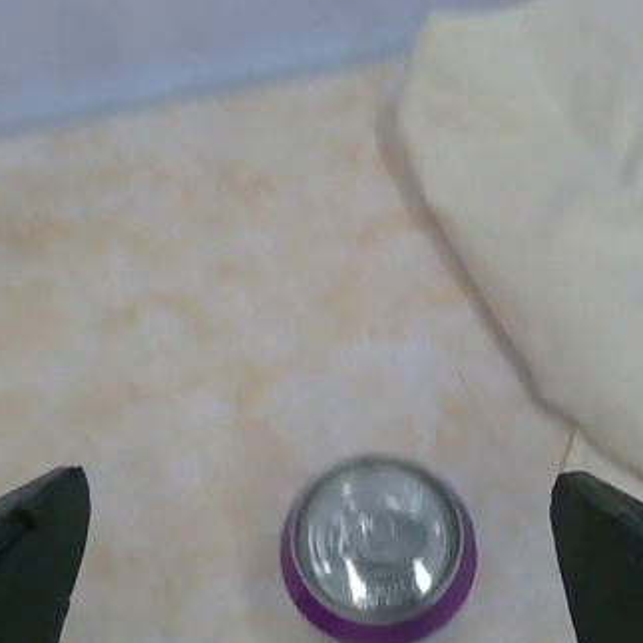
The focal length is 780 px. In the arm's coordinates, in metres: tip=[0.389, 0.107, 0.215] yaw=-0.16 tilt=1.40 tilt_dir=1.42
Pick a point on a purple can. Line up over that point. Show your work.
Purple can: at (377, 552)
Where the gripper would land: (346, 620)
Gap right in the picture ≈ 0.010 m
Gap up in the picture ≈ 0.020 m
Picture right, in the arm's axes = (cos(yaw), sin(yaw)) = (cos(-0.16), sin(-0.16)) = (0.987, -0.159)
Picture up, in the arm's axes = (-sin(yaw), cos(yaw)) = (0.159, 0.987)
Move = gap right × picture right + gap up × picture up = 0.010 × (0.987, -0.159) + 0.020 × (0.159, 0.987) = (0.013, 0.018) m
Target = tip + move = (0.389, 0.107) + (0.013, 0.018) = (0.402, 0.125) m
Length of the move = √(0.013² + 0.018²) = 0.022 m
Lined up to begin with (within 0.02 m)? 0.022 ≥ 0.02, so no
